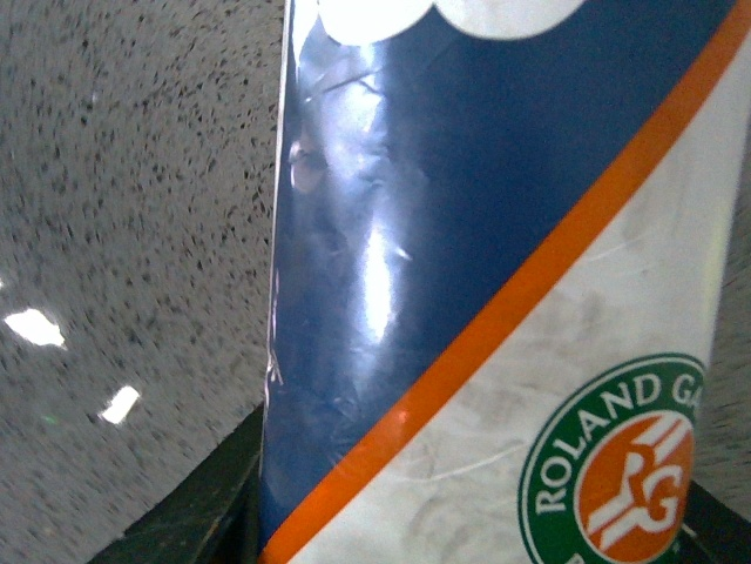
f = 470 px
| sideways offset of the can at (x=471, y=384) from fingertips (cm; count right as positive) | 0.4 |
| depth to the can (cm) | 5.8 |
